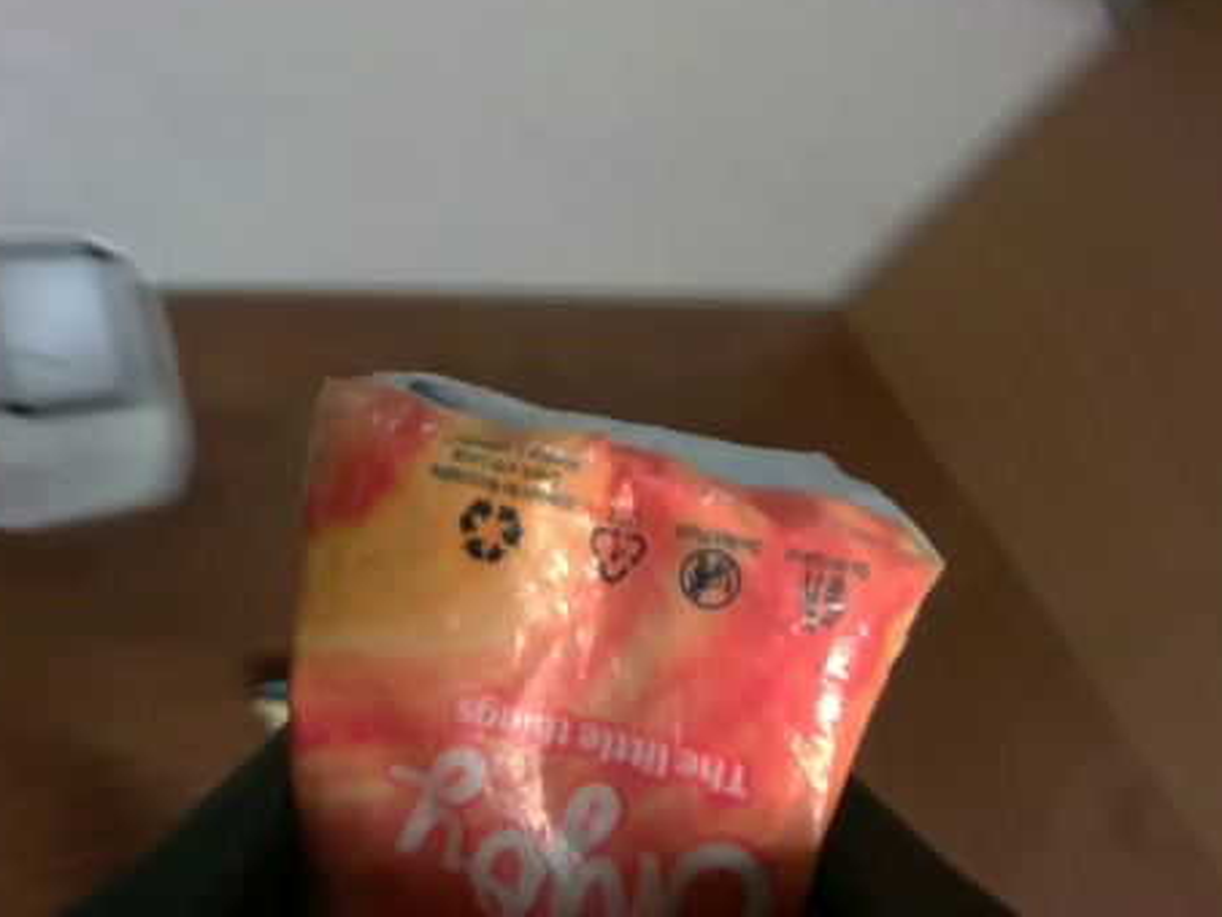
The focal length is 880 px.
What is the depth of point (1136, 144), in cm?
73.0
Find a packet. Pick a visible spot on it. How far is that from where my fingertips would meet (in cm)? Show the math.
Where the fingertips would meet: pixel (522, 742), depth ≈ 9.5 cm
Packet: pixel (612, 596), depth ≈ 6.9 cm
Ahead = object depth − fingertip depth = 6.9 − 9.5 = -2.6 cm
Right of the fingertips ≈ 0.7 cm
Down from the fingertips ≈ -2.1 cm
Distance = √(ahead² + right² + down²) = √((-2.6)² + 0.7² + (-2.1)²) = 3.4 cm
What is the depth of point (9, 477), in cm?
38.2
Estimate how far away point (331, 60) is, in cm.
45.2
